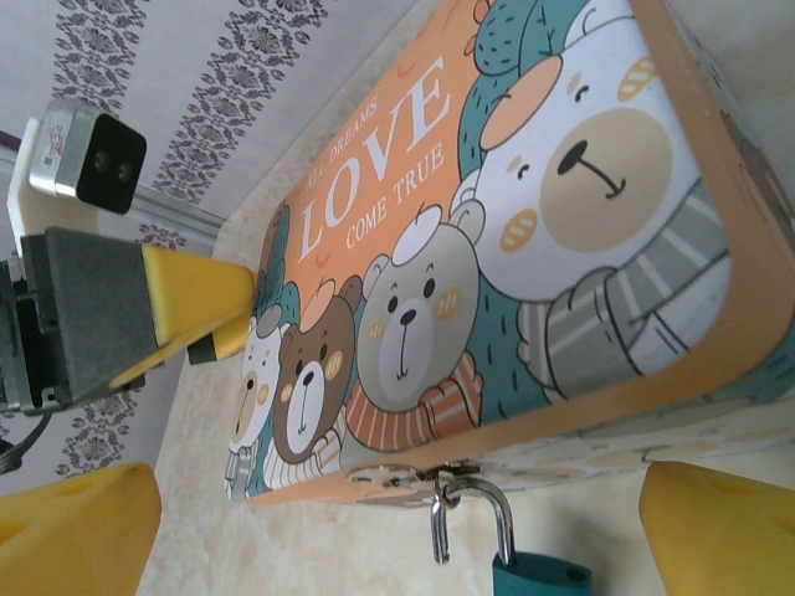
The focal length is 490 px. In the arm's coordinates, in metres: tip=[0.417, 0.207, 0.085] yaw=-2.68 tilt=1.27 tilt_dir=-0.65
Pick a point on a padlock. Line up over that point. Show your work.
Padlock: at (519, 574)
Going straight down, the gripper lands at: (623, 521)
Error right in the image ≈ -0.018 m
Error up in the image ≈ -0.012 m
Image right, in the arm's axes = (cos(yaw), sin(yaw)) = (cos(-2.68), sin(-2.68)) = (-0.895, -0.445)
Image up, in the arm's axes = (-sin(yaw), cos(yaw)) = (0.445, -0.895)
Move = error right · image right + error up · image up = -0.018 · (-0.895, -0.445) + (-0.012) · (0.445, -0.895) = (0.011, 0.019) m
New position = tip + move = (0.417, 0.207) + (0.011, 0.019) = (0.428, 0.226) m
Distance to move = √(0.011² + 0.019²) = 0.022 m
Lined up before the move (within 0.02 m)? 0.022 ≥ 0.02, so no
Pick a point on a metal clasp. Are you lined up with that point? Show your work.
Metal clasp: at (449, 496)
Going straight down, the gripper lands at: (623, 521)
Error right in the image ≈ -0.021 m
Error up in the image ≈ 0.005 m
Image right, in the arm's axes = (cos(yaw), sin(yaw)) = (cos(-2.68), sin(-2.68)) = (-0.895, -0.445)
Image up, in the arm's axes = (-sin(yaw), cos(yaw)) = (0.445, -0.895)
Move = error right · image right + error up · image up = -0.021 · (-0.895, -0.445) + 0.005 · (0.445, -0.895) = (0.021, 0.005) m
New position = tip + move = (0.417, 0.207) + (0.021, 0.005) = (0.438, 0.212) m
Distance to move = √(0.021² + 0.005²) = 0.022 m
Lined up (within 0.02 m)? 0.022 ≥ 0.02, so no
